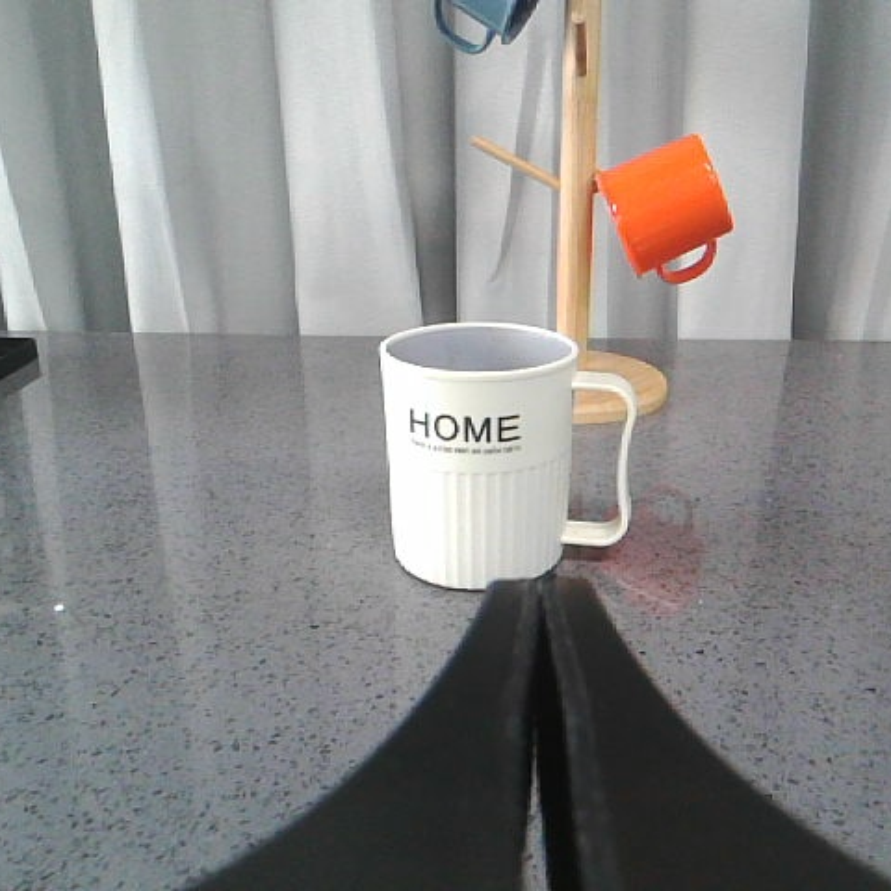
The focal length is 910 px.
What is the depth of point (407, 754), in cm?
7.4
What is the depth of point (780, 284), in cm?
73.6
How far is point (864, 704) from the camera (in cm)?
31.4
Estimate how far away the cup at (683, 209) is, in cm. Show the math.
True size: about 6.8 cm
Opposite edges: (618, 237), (722, 193)
Size in pixels = sqrt((722 - 618)^2 + (237 - 193)^2) = 113 px
Depth = focal length * true size / size in pixels = 910 * 6.8 / 113 = 54.8 cm
